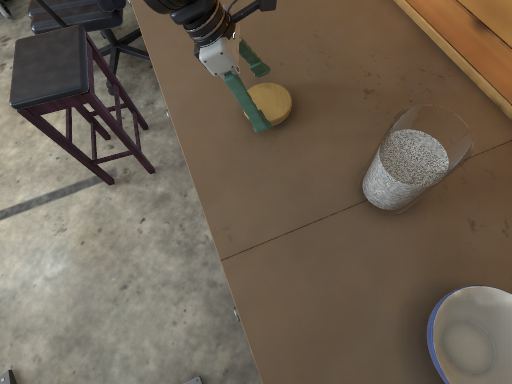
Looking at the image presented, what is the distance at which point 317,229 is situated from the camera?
48.8 centimetres

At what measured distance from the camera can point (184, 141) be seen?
1.900 feet

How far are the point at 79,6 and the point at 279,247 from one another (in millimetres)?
1714

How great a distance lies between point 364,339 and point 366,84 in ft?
1.610

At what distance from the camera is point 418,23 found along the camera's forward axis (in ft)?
2.204

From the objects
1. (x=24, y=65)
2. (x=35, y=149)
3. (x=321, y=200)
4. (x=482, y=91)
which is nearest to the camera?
(x=321, y=200)

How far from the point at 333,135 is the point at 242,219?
0.805 ft

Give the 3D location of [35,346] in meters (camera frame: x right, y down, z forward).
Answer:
(-0.982, 0.688, 1.272)

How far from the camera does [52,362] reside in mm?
1242

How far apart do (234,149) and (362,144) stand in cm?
24.8

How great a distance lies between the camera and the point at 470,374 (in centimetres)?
38.4

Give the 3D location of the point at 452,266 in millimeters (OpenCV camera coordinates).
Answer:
(310, 118, 451)

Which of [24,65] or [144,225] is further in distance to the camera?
[144,225]

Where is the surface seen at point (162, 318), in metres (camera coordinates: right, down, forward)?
(-0.421, 0.570, 1.286)

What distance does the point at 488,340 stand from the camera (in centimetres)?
40.0

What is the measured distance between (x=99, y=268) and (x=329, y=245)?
131.0 centimetres

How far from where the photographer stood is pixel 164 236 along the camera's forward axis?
1.442 metres

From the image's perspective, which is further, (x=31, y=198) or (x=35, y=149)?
(x=35, y=149)

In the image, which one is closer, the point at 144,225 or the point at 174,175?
the point at 144,225

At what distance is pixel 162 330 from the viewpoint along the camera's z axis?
4.154 ft

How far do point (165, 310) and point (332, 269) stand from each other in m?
1.078

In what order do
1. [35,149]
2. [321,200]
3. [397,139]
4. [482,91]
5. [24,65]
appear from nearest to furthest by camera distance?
[397,139] → [321,200] → [482,91] → [24,65] → [35,149]

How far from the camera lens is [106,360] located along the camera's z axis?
123.2 cm
